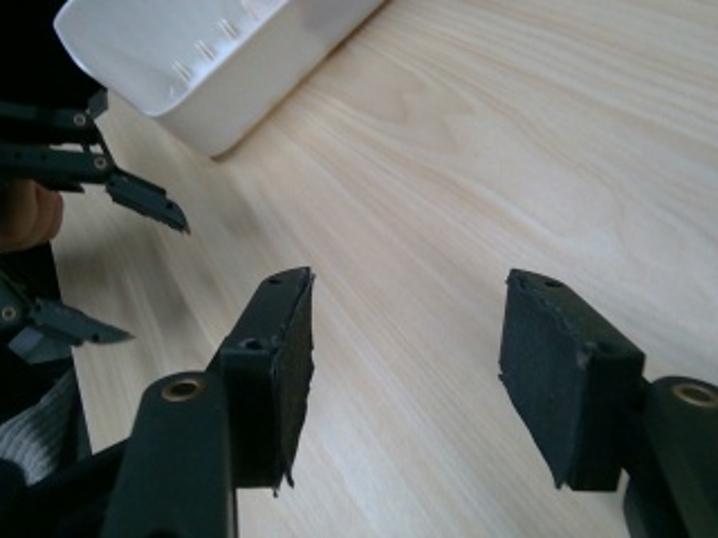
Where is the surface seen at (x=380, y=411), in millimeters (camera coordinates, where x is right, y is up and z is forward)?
(8, -55, 187)

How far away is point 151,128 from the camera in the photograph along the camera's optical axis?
1.307 ft

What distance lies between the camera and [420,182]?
23.4cm

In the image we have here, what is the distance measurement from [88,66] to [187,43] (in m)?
0.117

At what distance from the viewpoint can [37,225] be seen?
0.881 feet

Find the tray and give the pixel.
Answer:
(212, 57)

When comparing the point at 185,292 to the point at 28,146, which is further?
the point at 185,292

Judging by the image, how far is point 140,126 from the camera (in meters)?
0.410

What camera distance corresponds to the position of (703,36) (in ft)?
0.657

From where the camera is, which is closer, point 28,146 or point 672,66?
point 672,66

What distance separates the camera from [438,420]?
17.5 cm

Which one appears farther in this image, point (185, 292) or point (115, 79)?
point (115, 79)

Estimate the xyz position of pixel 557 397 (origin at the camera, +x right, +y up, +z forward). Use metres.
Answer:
(0.032, -0.021, 0.079)

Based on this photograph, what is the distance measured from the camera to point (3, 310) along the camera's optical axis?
20.9cm

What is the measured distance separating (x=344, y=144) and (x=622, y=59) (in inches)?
5.53

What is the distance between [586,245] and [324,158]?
152 mm

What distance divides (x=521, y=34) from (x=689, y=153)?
4.43 inches

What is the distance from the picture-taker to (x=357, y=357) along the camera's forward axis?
20.4cm
